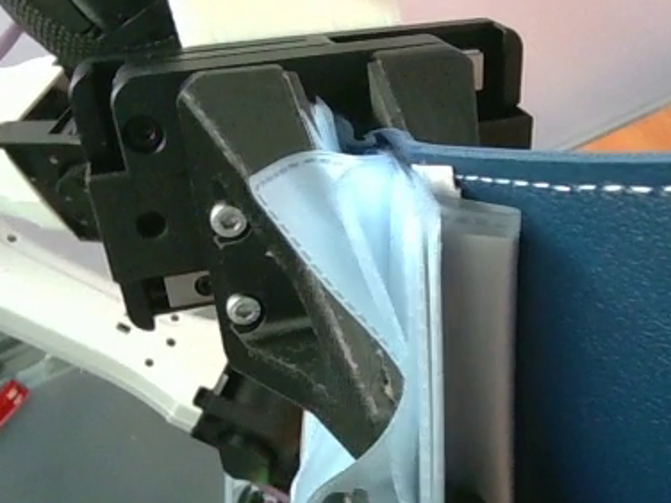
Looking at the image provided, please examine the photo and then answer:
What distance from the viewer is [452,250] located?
0.069m

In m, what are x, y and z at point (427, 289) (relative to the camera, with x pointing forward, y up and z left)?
(0.071, -0.004, -0.009)

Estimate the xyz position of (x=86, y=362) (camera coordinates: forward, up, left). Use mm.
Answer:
(441, -69, 152)

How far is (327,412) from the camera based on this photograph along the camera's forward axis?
11.5 centimetres

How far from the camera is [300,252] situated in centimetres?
10.3

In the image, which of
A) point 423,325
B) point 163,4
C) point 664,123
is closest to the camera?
point 423,325

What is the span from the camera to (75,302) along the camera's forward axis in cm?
43.2

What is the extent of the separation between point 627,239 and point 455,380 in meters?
0.025

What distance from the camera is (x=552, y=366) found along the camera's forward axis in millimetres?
69

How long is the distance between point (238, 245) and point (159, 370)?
317 millimetres

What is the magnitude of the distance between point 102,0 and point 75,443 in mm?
609

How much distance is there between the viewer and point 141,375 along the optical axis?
0.432 m

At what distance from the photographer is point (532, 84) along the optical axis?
0.715m

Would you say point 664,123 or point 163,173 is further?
point 664,123

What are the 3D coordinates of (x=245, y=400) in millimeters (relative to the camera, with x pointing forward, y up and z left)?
(439, -93, 55)

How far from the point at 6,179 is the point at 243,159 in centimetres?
21.9

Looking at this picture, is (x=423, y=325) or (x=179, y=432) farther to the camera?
(x=179, y=432)

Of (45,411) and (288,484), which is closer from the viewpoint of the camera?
(288,484)

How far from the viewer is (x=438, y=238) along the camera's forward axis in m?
0.068

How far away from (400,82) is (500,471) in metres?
0.079

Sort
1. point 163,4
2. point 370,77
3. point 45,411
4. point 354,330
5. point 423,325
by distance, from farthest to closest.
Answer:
point 45,411
point 163,4
point 370,77
point 354,330
point 423,325

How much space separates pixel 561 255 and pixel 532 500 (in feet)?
0.099

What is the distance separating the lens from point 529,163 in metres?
0.066
